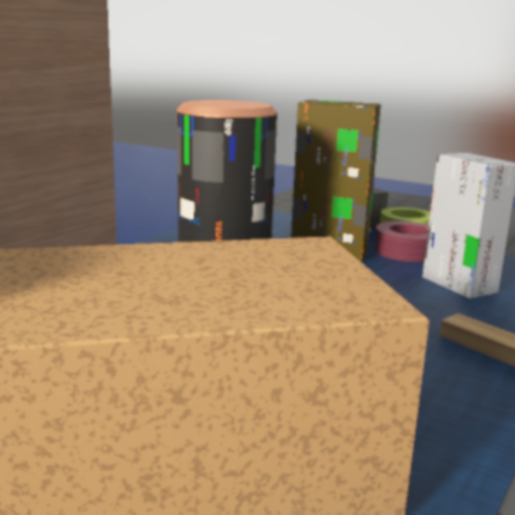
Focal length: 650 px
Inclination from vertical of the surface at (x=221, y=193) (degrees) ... 0 deg
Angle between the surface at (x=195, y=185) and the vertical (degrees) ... 0 deg
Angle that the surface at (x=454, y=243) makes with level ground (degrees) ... 90 deg
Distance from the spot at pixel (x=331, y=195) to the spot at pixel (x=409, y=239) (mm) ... 72 mm
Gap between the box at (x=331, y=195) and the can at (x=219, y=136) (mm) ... 45 mm
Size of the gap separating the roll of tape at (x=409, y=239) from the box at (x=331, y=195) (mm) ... 7 mm
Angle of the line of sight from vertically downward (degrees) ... 72 deg
